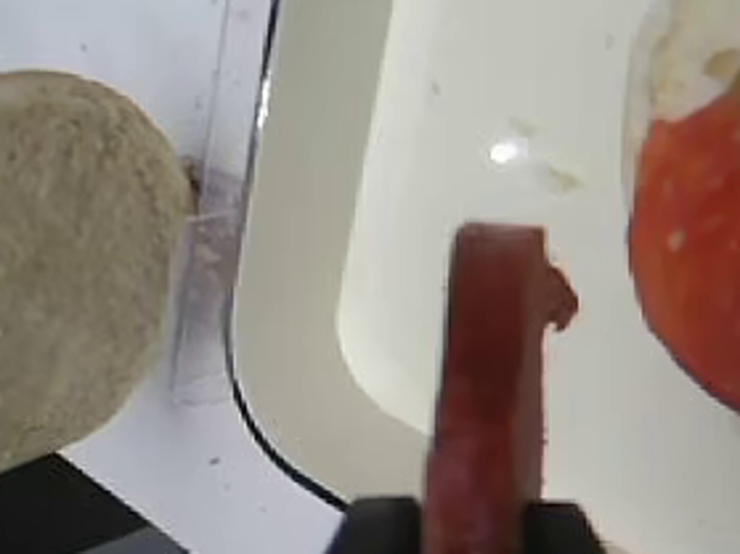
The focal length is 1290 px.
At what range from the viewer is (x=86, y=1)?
330 millimetres

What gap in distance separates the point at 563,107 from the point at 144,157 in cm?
9.9

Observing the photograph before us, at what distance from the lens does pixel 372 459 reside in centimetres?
27.2

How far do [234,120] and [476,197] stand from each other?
6.5cm

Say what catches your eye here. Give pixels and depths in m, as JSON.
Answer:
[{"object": "meat patty", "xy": [489, 406], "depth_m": 0.110}]

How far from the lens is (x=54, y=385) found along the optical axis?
29.7cm

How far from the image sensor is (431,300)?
269 mm

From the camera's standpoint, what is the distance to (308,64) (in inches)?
10.17

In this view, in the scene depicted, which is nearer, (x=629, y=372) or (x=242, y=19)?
(x=629, y=372)

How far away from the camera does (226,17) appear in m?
0.291

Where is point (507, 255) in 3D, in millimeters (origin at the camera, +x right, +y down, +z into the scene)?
(13, -2, 120)

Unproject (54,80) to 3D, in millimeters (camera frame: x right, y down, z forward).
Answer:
(-64, -40, 271)

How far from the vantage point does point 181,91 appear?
31.2 centimetres

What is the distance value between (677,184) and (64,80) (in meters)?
0.134

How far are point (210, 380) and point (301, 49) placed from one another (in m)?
0.076

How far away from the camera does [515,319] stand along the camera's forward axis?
11.6cm

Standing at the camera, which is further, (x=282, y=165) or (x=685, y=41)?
(x=282, y=165)

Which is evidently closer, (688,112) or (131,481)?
(688,112)
